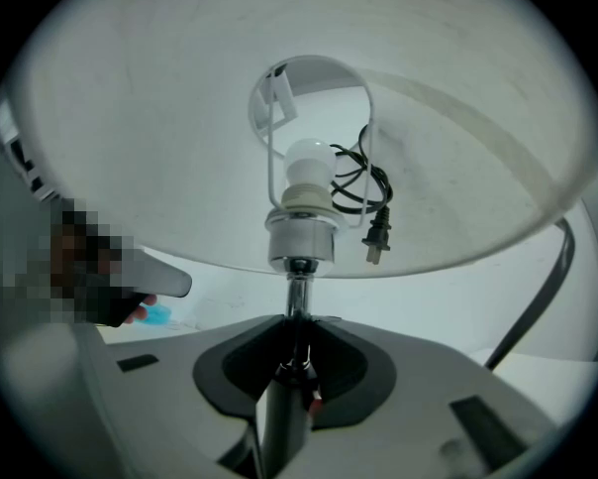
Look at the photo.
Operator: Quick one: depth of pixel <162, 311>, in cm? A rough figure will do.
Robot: 39 cm
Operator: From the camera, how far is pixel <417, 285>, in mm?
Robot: 321 mm
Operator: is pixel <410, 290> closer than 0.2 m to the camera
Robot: no
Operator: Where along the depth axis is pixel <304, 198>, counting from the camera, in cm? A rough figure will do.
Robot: 10 cm
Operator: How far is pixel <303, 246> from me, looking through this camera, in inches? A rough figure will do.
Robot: 4 in
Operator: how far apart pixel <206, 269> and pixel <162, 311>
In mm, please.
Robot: 230 mm
